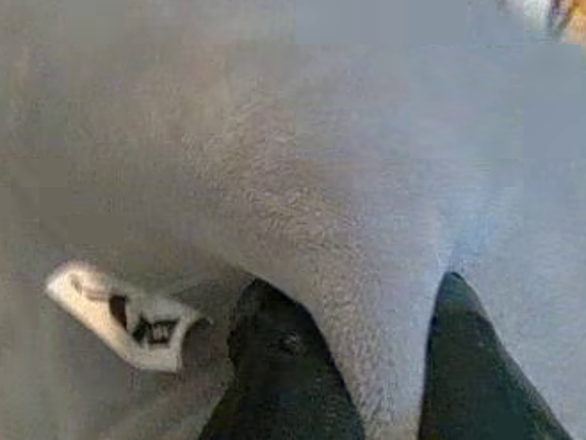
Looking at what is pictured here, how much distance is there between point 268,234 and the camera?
0.266 feet

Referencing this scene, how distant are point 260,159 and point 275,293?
0.75 inches

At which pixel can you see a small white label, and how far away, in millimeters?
(120, 314), 115 millimeters

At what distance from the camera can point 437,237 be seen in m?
0.078

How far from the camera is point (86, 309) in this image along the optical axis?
120 millimetres

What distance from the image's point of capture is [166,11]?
0.143 meters

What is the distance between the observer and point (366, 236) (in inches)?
2.95

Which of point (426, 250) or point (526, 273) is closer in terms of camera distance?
point (426, 250)

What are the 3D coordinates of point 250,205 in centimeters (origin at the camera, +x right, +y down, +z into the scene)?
(-0.5, -0.2, 8.5)

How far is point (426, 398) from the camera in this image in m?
0.066

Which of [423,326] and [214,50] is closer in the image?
[423,326]

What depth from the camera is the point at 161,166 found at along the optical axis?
10.8 centimetres

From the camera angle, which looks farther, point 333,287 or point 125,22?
point 125,22

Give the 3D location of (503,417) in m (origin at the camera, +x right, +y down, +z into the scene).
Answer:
(0.018, 0.017, 0.062)

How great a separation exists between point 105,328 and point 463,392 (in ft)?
0.224

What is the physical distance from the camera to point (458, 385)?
0.065 metres

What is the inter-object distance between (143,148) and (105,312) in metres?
0.027

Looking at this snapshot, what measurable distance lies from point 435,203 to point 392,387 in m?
0.026
